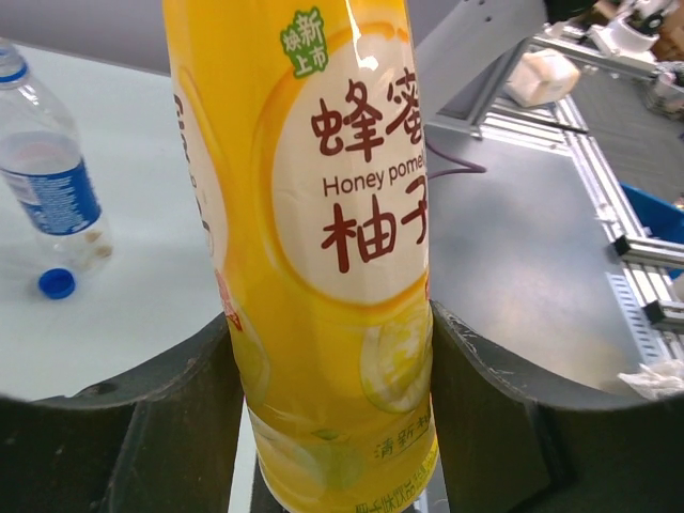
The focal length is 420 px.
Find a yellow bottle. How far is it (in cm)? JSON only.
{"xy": [297, 91], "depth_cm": 7.6}
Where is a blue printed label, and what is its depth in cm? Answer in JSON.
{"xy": [60, 202], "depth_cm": 35.2}
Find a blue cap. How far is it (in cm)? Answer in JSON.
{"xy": [56, 283], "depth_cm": 41.2}
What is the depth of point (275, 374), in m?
0.102
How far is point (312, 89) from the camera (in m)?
0.076
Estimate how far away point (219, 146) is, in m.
0.081
